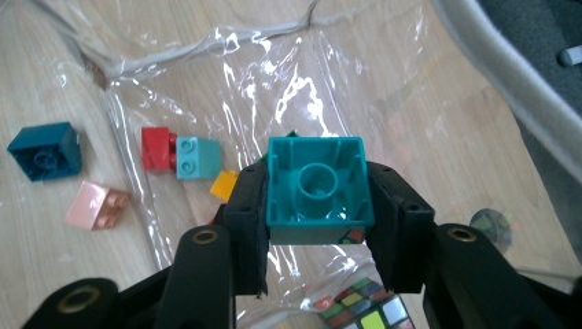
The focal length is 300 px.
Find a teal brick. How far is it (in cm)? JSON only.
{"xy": [319, 188], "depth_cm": 10.6}
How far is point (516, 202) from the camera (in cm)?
31.1
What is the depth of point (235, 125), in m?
0.26
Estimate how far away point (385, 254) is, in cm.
8.1
